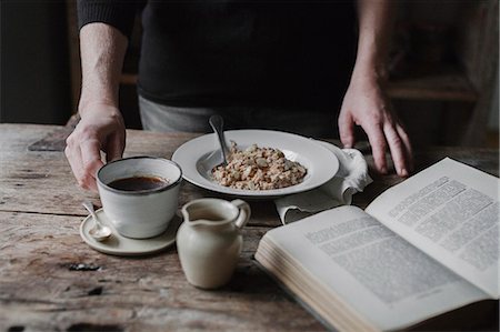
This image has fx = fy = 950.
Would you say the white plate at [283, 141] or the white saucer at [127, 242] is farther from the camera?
the white plate
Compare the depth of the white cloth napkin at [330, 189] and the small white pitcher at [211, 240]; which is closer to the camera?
the small white pitcher
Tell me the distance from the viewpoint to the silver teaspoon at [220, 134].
roughly 1.46 meters
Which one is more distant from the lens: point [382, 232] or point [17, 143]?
point [17, 143]
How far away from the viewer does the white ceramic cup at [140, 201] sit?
roughly 1.16 meters
